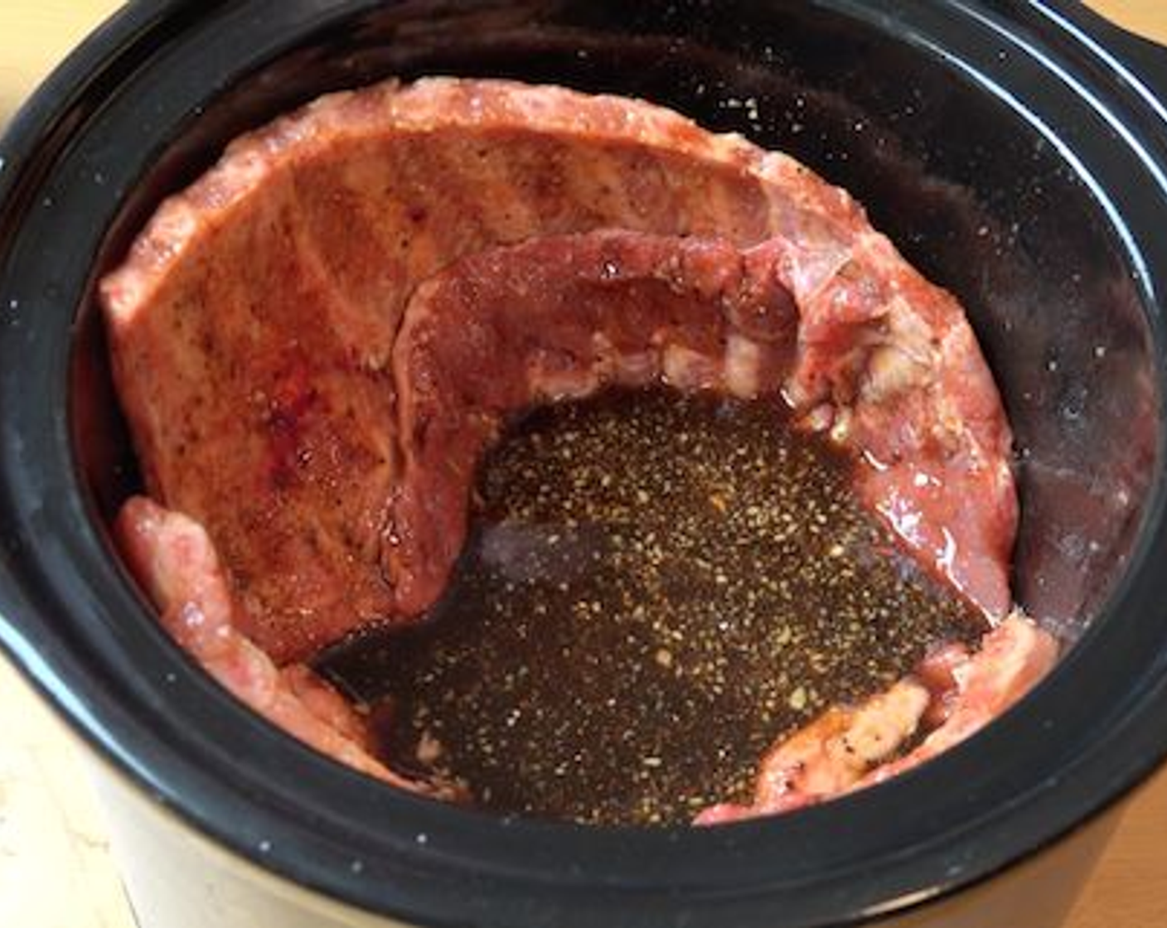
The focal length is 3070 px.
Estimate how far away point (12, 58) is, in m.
0.864
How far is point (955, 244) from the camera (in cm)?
73.0
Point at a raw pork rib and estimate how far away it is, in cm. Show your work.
Location: (508, 310)
Edges: (108, 331), (1004, 428)
Span in pixels = sqrt((1004 - 108)^2 + (428 - 331)^2) = 901 px
Actual span: about 21.0 cm
Distance = focal length * actual span / span in pixels = 3070 * 21.0 / 901 = 71.6 cm
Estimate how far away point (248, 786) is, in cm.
57.2
